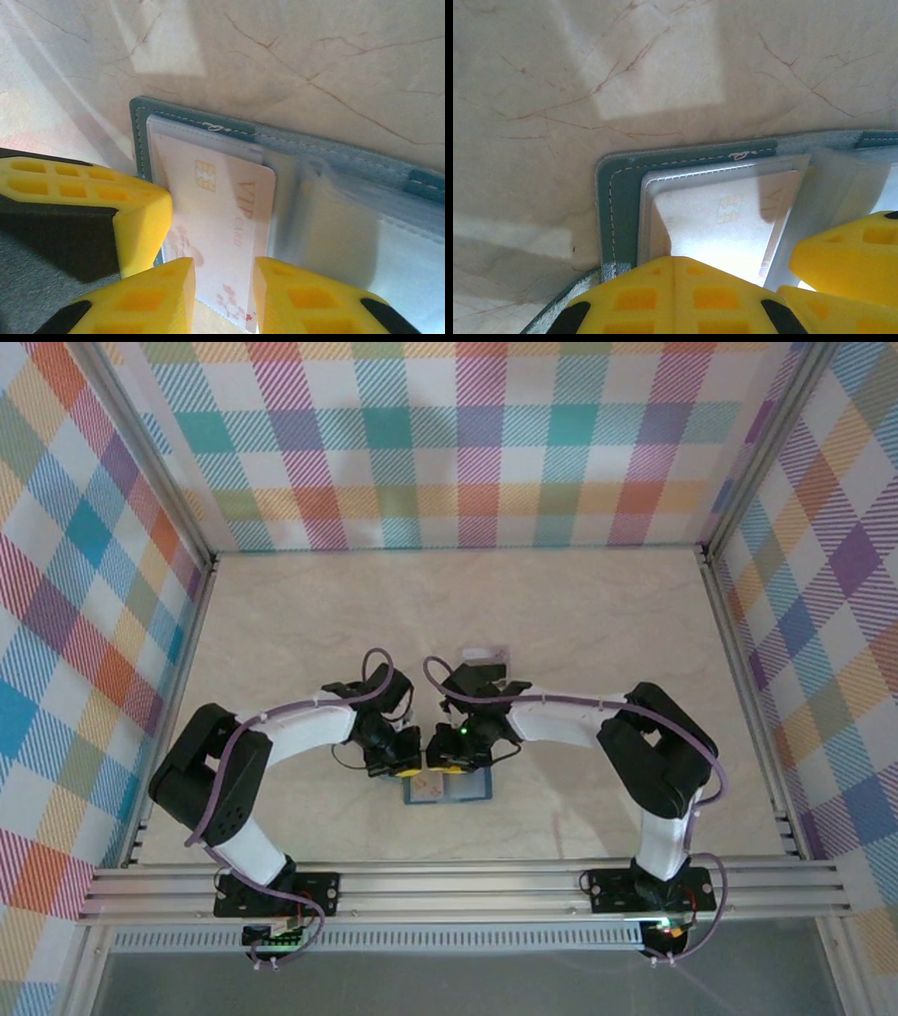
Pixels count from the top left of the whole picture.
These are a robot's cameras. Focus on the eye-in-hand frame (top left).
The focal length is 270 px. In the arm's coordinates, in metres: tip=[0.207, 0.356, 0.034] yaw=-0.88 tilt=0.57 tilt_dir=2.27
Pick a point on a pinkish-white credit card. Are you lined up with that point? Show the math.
Pinkish-white credit card: pixel (222, 201)
Spot straight below the gripper: (244, 245)
Gap right in the picture ≈ -0.009 m
Gap up in the picture ≈ 0.015 m
Picture right, in the arm's axes = (cos(yaw), sin(yaw)) = (cos(-0.88), sin(-0.88)) = (0.637, -0.771)
Picture up, in the arm's axes = (-sin(yaw), cos(yaw)) = (0.771, 0.637)
Move = gap right × picture right + gap up × picture up = -0.009 × (0.637, -0.771) + 0.015 × (0.771, 0.637) = (0.006, 0.016) m
Goal = tip + move = (0.207, 0.356) + (0.006, 0.016) = (0.213, 0.372) m
Distance to move = √(0.006² + 0.016²) = 0.017 m
Lined up (within 0.02 m)? 0.017 < 0.02, so yes
